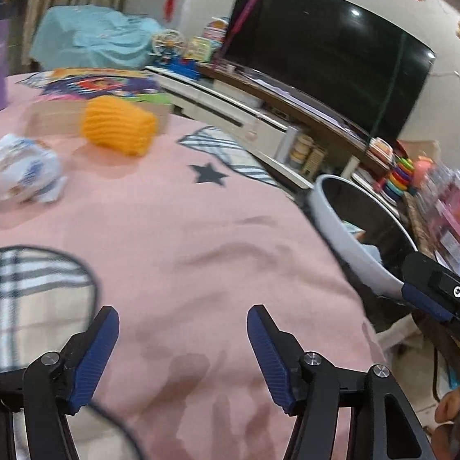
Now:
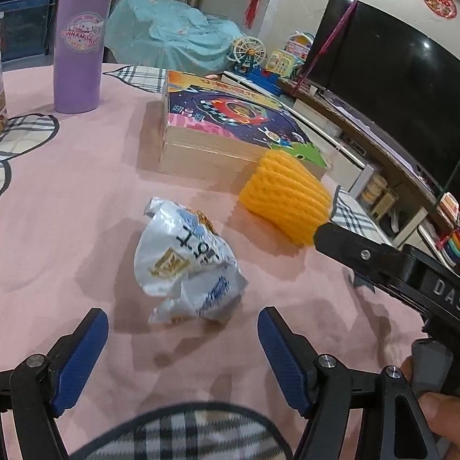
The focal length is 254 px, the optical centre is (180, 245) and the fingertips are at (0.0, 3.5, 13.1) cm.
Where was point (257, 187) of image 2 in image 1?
[87, 120]
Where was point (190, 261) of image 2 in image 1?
[16, 156]
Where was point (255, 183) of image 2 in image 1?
[85, 119]
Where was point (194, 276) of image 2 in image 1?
[16, 162]
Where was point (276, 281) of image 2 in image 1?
[104, 179]
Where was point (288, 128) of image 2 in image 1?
[142, 86]
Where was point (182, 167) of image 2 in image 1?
[50, 129]
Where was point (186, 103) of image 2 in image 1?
[58, 87]
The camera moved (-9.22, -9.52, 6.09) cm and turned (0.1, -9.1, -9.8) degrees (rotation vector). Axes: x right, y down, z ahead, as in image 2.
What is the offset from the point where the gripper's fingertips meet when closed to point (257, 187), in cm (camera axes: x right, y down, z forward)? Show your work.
Same point in image 1: (87, 120)
Lens distortion: too large to triangulate
Depth by eye: about 17.4 cm
Right of the camera: about 5.6 cm
Down from the camera: about -4.2 cm
From the fingertips = (right, down, depth) - fingertips = (5.6, -4.2, 17.4) - (0.0, 3.5, 13.1) = (5.6, -7.7, 4.3) cm
Is that point where the fingertips would close? no
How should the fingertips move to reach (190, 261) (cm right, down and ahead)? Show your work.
Same point in image 1: (16, 156)
Lens distortion: too large to triangulate
Depth by eye: about 11.5 cm
Right of the camera = (x - centre x) * depth / focal length = (190 - 180) * 11.5 / 254 = 0.5 cm
Down from the camera = (y - centre y) * depth / focal length = (261 - 245) * 11.5 / 254 = 0.7 cm
From the fingertips = (right, down, depth) - fingertips = (0.5, 0.7, 11.5) - (0.0, 3.5, 13.1) = (0.5, -2.8, -1.6) cm
Is that point where the fingertips would close? no
